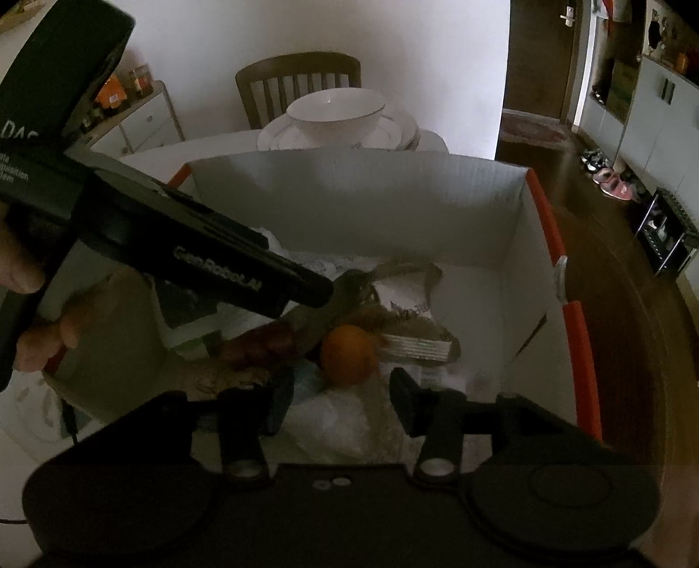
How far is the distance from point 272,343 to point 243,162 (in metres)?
0.149

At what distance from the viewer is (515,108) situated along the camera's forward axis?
2.167 meters

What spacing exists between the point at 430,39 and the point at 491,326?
1043 millimetres

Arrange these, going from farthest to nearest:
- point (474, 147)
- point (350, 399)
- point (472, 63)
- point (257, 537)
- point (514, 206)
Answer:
point (474, 147), point (472, 63), point (514, 206), point (350, 399), point (257, 537)

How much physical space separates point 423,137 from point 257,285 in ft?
1.418

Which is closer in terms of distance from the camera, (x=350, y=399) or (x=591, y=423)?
(x=591, y=423)

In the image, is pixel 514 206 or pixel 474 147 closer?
pixel 514 206

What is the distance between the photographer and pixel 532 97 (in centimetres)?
203.6

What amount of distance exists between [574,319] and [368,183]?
174 millimetres

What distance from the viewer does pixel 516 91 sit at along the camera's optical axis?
80.18 inches

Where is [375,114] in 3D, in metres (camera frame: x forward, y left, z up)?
(0.308, -0.036, 0.197)

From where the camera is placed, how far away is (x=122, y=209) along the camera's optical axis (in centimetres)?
7.7

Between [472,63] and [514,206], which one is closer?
[514,206]

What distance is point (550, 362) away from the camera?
0.449ft

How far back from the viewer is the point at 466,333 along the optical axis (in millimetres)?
242

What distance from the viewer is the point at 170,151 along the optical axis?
1.760 ft

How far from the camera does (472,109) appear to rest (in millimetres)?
974

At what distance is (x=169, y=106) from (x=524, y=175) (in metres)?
1.410

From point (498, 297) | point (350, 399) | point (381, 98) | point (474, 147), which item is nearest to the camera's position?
point (350, 399)

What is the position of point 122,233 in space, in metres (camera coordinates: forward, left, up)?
(0.079, 0.065, 0.019)

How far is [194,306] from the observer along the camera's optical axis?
0.719 ft

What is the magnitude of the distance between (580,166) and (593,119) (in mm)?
585

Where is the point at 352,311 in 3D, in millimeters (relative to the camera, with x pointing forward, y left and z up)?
(227, -7, -9)
